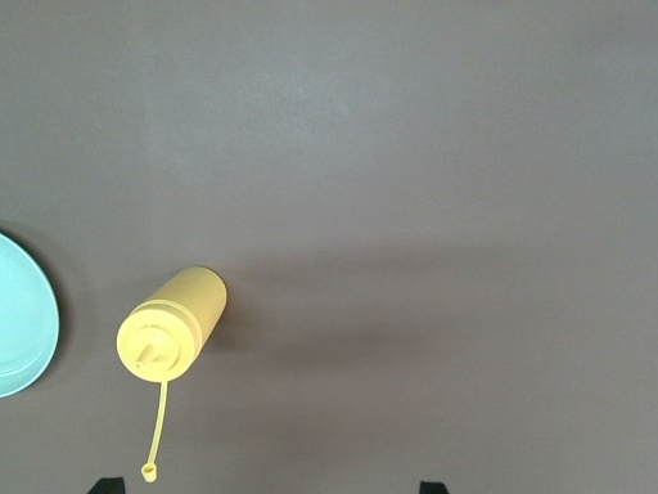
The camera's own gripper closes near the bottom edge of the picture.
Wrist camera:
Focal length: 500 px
Along the gripper's pointing direction, the yellow squeeze bottle lies ahead of the fingertips by twenty-two centimetres.
To bring the tool in line with the yellow squeeze bottle, nudge it left.
